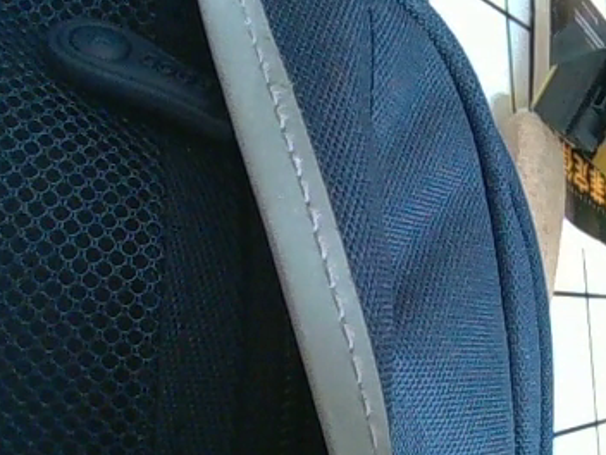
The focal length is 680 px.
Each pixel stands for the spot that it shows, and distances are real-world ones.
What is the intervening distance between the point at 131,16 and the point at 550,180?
370 mm

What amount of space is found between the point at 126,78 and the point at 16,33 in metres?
0.017

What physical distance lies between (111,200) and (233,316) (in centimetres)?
2.3

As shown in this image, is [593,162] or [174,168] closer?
[174,168]

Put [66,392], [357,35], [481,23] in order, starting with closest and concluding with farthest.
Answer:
[66,392], [357,35], [481,23]

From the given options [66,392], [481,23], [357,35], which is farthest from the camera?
[481,23]

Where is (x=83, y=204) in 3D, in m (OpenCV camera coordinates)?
(-0.029, -0.003, 0.093)

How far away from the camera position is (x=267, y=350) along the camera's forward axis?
0.096m

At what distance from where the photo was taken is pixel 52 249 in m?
0.091

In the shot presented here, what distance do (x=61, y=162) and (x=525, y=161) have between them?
366mm

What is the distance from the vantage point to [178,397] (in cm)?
9.3

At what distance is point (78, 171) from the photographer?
94mm

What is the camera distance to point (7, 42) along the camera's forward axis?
0.097 metres

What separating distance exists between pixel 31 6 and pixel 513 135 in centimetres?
37.2

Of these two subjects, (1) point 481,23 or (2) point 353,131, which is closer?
(2) point 353,131

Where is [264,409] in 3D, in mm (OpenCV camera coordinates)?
(-5, 25, 94)

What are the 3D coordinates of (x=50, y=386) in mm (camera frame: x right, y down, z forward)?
(-32, 20, 87)

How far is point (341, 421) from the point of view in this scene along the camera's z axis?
7.3cm

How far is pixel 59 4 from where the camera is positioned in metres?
0.102

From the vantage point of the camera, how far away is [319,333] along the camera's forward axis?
3.00 inches

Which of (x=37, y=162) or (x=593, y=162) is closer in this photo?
(x=37, y=162)

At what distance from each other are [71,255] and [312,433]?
0.131 feet

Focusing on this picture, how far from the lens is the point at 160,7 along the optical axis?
10.4 cm
